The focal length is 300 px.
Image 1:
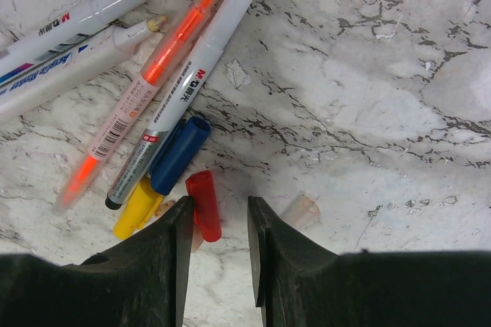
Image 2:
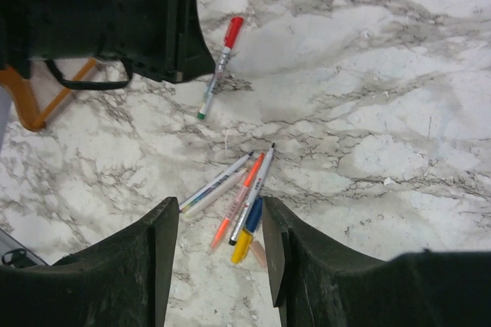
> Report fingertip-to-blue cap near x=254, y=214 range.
About 20.9 centimetres.
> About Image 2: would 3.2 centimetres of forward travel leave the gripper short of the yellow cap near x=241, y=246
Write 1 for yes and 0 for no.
1
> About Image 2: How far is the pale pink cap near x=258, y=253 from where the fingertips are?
Roughly 21.8 centimetres.
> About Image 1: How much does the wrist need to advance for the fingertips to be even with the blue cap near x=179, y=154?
About 0.7 centimetres.
